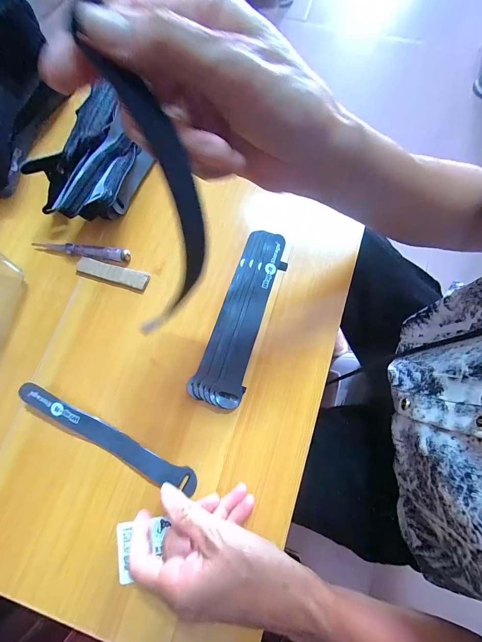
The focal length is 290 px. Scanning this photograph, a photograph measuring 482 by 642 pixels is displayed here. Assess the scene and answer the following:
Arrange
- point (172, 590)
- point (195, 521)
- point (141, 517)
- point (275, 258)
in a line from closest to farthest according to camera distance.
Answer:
point (172, 590) → point (195, 521) → point (141, 517) → point (275, 258)

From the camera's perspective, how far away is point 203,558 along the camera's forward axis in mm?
210

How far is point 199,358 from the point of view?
317 millimetres

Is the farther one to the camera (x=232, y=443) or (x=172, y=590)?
(x=232, y=443)

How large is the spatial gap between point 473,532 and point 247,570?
0.512ft

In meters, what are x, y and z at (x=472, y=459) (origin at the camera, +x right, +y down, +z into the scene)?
(0.176, 0.106, 0.221)

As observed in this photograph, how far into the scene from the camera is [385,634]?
0.665ft

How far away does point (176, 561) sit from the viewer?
216 mm

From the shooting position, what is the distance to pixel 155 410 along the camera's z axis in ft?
0.997

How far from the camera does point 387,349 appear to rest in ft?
1.509

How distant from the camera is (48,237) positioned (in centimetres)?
36.1

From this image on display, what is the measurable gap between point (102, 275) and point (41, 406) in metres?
0.151

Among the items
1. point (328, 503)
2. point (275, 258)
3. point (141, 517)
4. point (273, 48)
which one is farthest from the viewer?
point (328, 503)

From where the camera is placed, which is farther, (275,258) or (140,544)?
(275,258)

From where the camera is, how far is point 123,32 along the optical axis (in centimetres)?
10.8

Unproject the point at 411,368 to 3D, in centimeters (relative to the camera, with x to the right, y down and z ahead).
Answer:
(18.2, 5.0, 30.9)

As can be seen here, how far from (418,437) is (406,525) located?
0.379 ft

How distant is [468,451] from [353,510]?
0.245m

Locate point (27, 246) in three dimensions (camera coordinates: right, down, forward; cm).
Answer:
(-26.7, -9.4, 36.3)

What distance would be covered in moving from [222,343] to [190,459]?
12.1cm

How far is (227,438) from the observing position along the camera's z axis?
29.9cm

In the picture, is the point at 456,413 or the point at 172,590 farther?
the point at 456,413

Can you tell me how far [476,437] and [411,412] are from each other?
6.3cm
